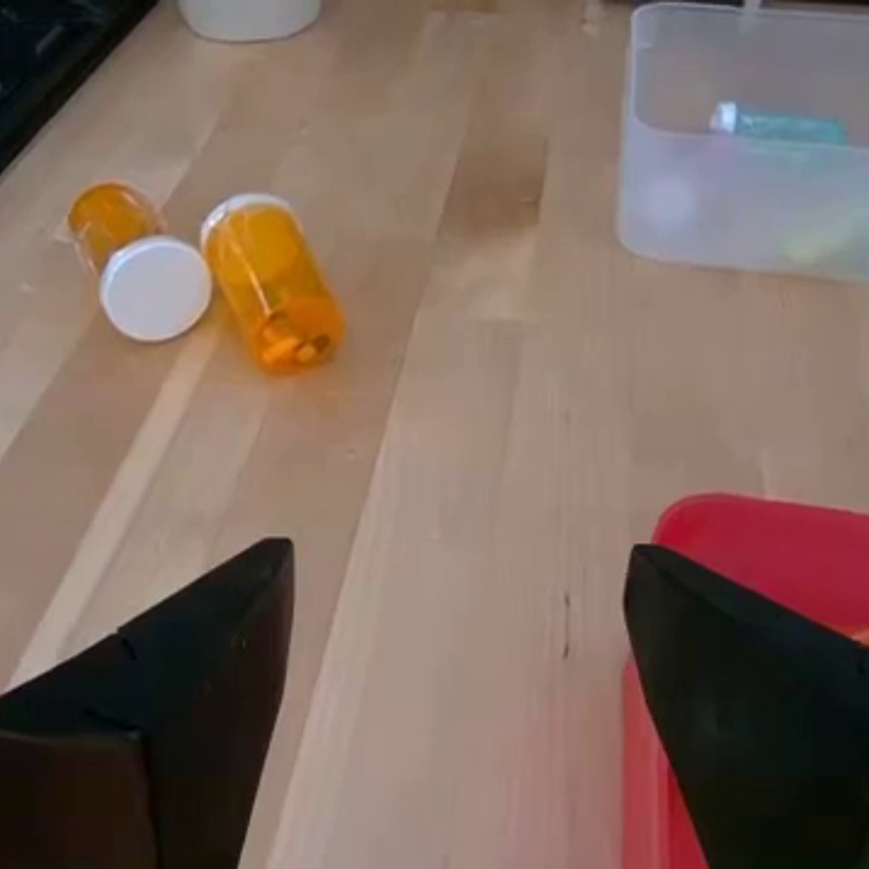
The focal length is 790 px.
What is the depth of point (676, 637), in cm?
9.0
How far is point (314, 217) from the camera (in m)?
0.39
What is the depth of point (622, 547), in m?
0.27
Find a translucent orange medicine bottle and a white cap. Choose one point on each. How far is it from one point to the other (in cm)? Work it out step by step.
Translucent orange medicine bottle: at (258, 256), depth ≈ 31.7 cm
White cap: at (156, 282), depth ≈ 32.0 cm
Difference across the image ≈ 4.3 cm
Depth difference = 32.0 - 31.7 = 0.3 cm
Distance = √(difference across the image² + depth difference²) = √(4.3² + 0.3²) = 4.3 cm
